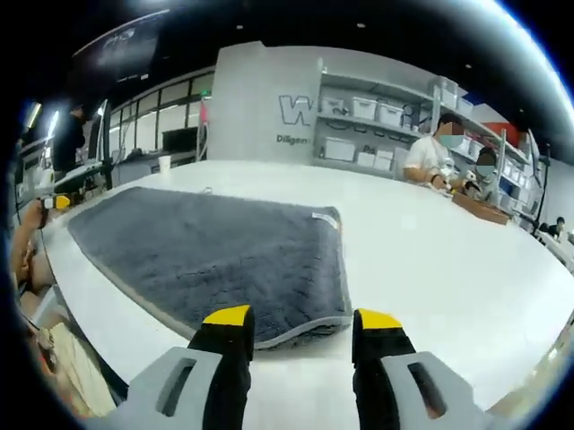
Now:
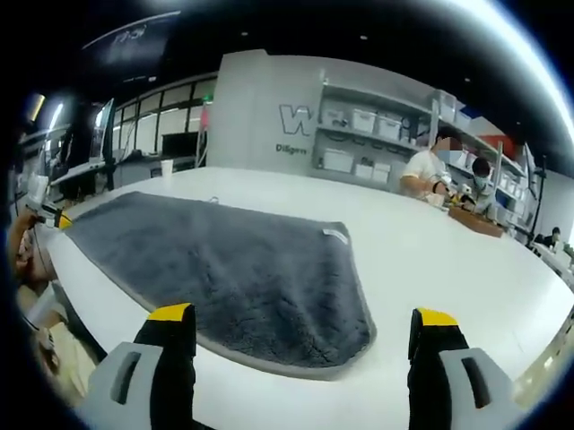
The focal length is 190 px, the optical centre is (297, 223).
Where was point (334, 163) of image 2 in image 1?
[336, 152]
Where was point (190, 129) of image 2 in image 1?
[190, 125]
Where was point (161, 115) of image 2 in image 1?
[160, 112]
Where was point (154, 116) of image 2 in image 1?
[153, 114]
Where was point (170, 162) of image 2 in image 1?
[168, 158]
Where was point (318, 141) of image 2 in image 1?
[319, 131]
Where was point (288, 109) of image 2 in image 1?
[287, 100]
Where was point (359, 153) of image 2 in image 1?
[360, 141]
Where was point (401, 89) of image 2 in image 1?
[401, 76]
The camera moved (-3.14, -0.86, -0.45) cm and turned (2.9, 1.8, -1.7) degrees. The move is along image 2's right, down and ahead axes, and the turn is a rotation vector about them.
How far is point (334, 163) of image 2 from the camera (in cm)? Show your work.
Same point in image 1: (336, 152)
Lens distortion: small
Without the rotation = (336, 152) rotated by (-2.9, -1.8, 1.7) degrees = (331, 164)
Disparity in x = 331 - 334 = -3 px, too small to triangulate
Depth: about 231.9 cm
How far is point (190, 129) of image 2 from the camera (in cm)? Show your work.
Same point in image 1: (190, 125)
Lens distortion: too large to triangulate
Depth: about 306.7 cm
